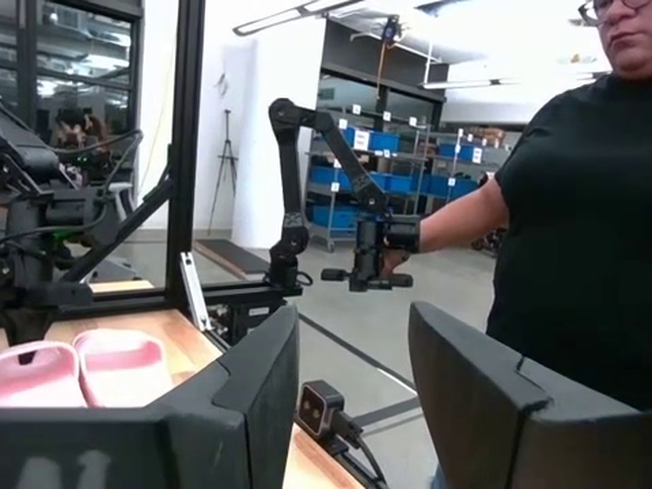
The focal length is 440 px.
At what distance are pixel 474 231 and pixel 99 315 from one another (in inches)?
26.19

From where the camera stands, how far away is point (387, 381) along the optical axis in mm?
2681

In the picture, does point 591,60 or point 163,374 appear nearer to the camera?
point 163,374

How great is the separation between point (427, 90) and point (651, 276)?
19.665 ft

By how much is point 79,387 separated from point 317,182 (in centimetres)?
502.7

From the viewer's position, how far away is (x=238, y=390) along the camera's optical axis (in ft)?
0.208

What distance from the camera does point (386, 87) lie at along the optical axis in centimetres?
583.4

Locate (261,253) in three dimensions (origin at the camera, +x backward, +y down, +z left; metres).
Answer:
(-5.293, 0.107, 0.779)

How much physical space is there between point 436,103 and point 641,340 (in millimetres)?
6042

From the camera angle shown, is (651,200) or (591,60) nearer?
(651,200)

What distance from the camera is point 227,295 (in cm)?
88.4

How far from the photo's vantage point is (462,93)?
19.574 feet

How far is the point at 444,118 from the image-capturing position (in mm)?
6084

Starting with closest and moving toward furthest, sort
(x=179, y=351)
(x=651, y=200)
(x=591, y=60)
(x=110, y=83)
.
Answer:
(x=651, y=200) < (x=179, y=351) < (x=110, y=83) < (x=591, y=60)

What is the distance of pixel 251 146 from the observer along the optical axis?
5074 millimetres

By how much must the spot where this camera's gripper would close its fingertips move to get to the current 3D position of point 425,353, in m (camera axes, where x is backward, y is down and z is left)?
(0.017, 0.003, -0.013)

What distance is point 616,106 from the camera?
0.603 metres

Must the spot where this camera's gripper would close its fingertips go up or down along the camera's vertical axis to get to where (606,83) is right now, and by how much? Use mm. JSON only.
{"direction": "up", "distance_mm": 248}

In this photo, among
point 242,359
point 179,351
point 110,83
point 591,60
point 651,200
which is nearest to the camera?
point 242,359

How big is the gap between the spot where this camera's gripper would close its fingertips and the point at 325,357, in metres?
2.836

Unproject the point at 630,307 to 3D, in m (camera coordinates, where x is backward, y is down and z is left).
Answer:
(-0.541, 0.078, -0.374)

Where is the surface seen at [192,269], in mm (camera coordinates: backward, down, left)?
(-798, 46, 245)

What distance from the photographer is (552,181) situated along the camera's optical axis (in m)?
0.625

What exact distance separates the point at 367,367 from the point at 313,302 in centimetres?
118.9

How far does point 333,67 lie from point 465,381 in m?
5.935

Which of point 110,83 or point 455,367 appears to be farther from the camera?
point 110,83

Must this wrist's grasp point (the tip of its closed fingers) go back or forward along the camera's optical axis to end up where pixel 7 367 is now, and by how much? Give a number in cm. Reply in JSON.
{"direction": "forward", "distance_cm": 35.0}
